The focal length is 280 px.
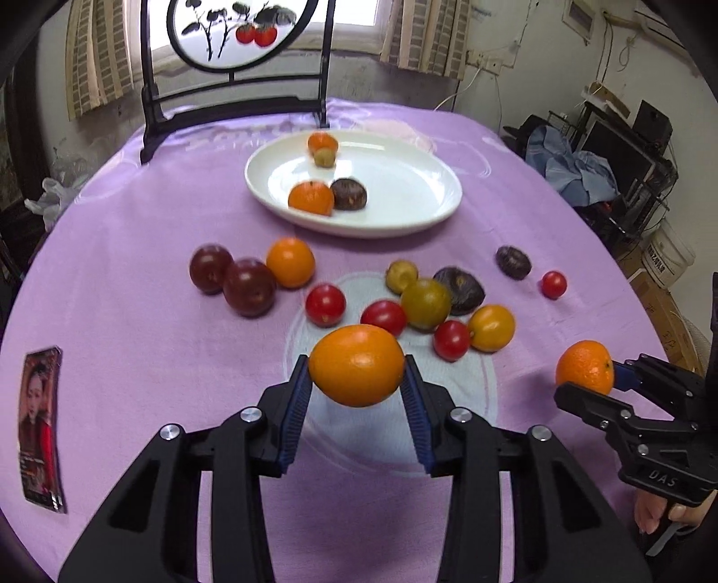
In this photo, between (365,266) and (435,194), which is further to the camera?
(435,194)

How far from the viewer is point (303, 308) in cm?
21.0

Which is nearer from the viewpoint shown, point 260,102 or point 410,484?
point 410,484

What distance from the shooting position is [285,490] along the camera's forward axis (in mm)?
129

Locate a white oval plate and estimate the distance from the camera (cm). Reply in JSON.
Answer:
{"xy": [404, 179], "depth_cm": 34.0}

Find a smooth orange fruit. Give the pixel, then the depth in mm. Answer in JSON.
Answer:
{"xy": [356, 366], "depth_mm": 97}

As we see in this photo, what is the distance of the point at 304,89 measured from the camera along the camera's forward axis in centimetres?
86.3

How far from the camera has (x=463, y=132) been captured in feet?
1.635

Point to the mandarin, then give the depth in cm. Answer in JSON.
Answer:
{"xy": [584, 367], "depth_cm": 11.4}

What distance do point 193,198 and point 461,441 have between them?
0.350 meters

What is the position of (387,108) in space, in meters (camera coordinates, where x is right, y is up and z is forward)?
(0.076, 0.426, 0.524)

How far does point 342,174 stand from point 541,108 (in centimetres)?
143.2

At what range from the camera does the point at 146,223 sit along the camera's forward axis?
0.247 m

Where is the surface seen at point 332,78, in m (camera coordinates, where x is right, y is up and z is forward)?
(-0.087, 0.861, 0.844)

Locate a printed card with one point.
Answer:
(40, 425)

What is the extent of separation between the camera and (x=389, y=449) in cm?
15.2

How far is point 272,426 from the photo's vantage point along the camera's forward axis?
76 mm

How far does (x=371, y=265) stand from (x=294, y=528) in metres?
0.214

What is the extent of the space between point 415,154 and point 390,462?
0.378m

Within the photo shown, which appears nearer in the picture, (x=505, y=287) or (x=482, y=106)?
(x=505, y=287)

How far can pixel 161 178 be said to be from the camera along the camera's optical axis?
0.302 m

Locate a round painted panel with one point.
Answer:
(234, 35)
